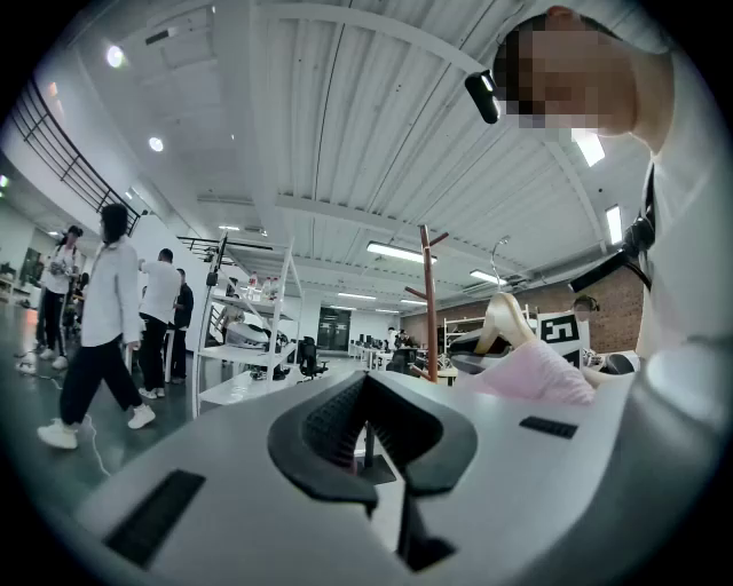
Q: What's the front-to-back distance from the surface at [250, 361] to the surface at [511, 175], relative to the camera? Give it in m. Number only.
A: 0.29
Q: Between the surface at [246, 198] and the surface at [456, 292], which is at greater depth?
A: surface at [456, 292]
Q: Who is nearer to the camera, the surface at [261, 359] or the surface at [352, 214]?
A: surface at [261, 359]
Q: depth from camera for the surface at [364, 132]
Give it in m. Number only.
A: 1.19
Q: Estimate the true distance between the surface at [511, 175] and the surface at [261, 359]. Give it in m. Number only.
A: 2.97
